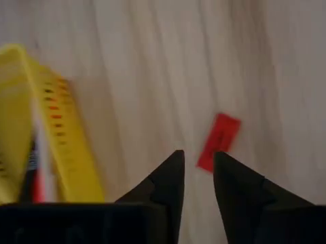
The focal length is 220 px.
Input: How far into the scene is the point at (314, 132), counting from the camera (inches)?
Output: 6.6 in.
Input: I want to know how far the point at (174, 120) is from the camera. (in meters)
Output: Looks like 0.194 m.
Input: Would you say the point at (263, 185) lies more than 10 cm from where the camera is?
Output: no
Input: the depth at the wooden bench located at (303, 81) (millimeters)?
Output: Looks like 169 mm.
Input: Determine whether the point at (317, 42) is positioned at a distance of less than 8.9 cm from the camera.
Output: no
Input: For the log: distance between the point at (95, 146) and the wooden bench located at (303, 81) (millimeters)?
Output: Just about 190 mm.
